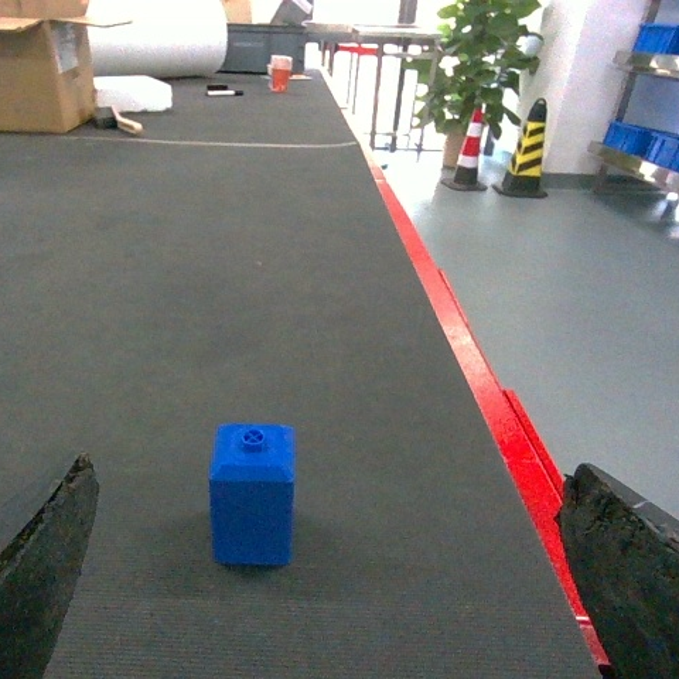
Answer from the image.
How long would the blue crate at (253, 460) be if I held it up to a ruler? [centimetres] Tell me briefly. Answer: It measures roughly 8.3cm.
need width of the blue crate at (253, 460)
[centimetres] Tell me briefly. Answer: 4.5cm
